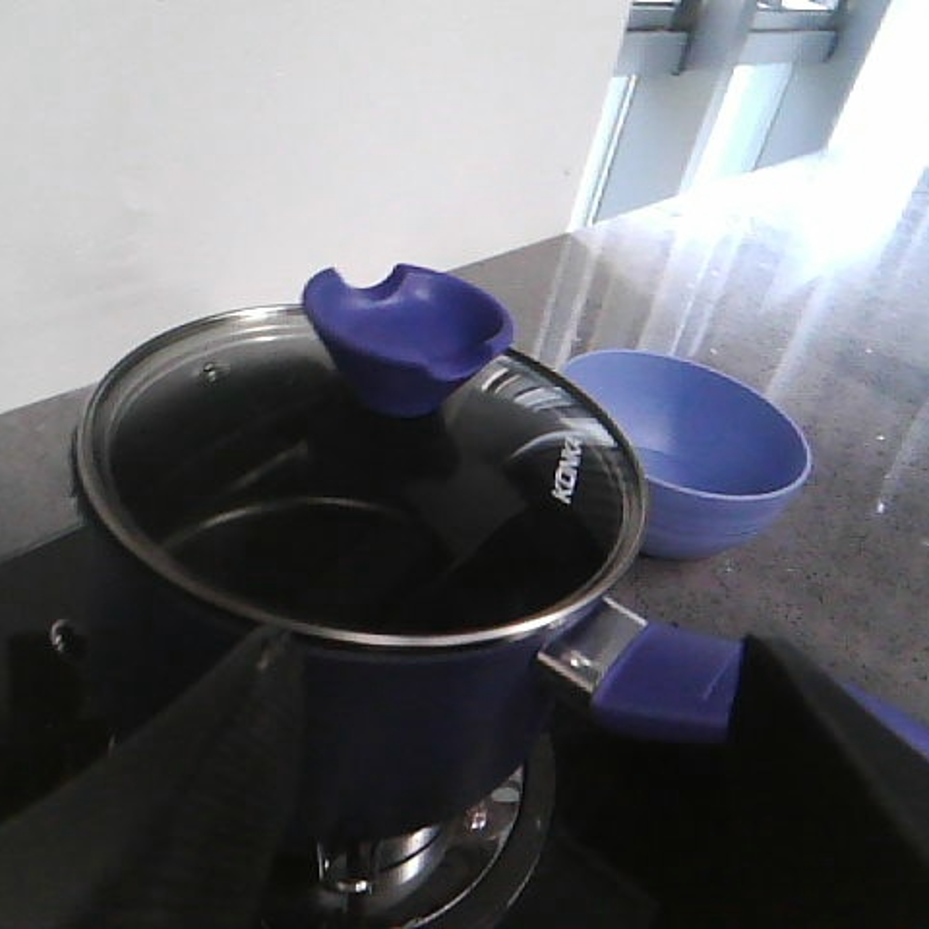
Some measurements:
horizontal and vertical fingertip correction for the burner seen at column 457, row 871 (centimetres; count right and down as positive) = [-2, 19]
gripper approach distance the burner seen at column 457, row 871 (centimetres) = 16
